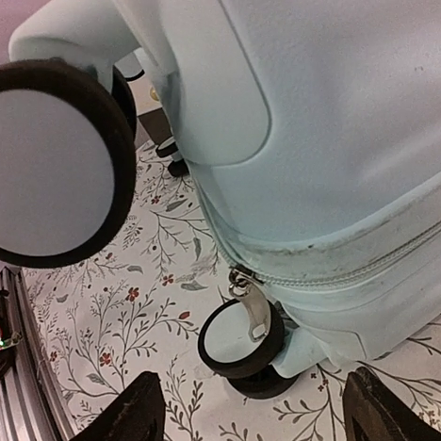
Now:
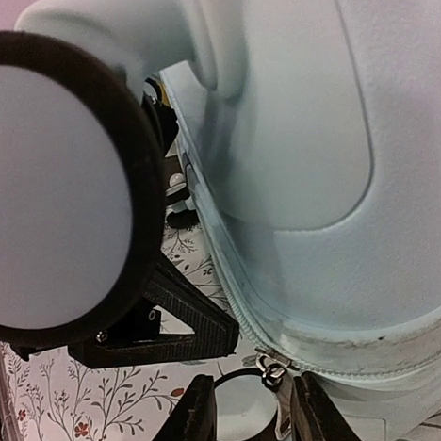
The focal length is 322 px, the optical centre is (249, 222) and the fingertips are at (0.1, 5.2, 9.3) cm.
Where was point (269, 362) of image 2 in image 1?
[238, 276]
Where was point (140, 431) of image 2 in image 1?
[154, 352]
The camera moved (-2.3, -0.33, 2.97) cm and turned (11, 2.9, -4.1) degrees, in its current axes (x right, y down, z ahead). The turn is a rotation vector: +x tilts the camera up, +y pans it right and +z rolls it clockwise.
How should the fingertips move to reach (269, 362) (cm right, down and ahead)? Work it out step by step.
In image 1: (238, 276)
Lens distortion: noticeable, but triangulation still works here
Without the rotation = (238, 276) rotated by (-11, -2.9, 4.1) degrees = (214, 341)
Parallax in x = 214 − 269 = -55 px
Pixels from centre = 214 − 249 = -35 px
Depth = (focal length × move right − pixels from centre × move ahead) / parallax = (322 × (-2.3) − (-35) × 2.97) / (-55) = (-740.6 − (-103.95)) / (-55) = -636.65 / (-55) = 11.6 cm
Right of the camera ≈ 0.8 cm
Down from the camera ≈ 5.4 cm
From the fingertips = (right, down, depth) − fingertips = (0.8, 5.4, 11.6) − (0.1, 5.2, 9.3) = (0.7, 0.2, 2.3) cm
Between the fingers? no
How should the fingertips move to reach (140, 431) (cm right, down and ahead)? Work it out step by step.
In image 1: (154, 352)
Lens distortion: too large to triangulate
Estimated depth ≈ 19.7 cm
Right of the camera ≈ -8.2 cm
Down from the camera ≈ 15.7 cm
From the fingertips = (right, down, depth) − fingertips = (-8.2, 15.7, 19.7) − (0.1, 5.2, 9.3) = (-8.3, 10.5, 10.4) cm
Between the fingers? no
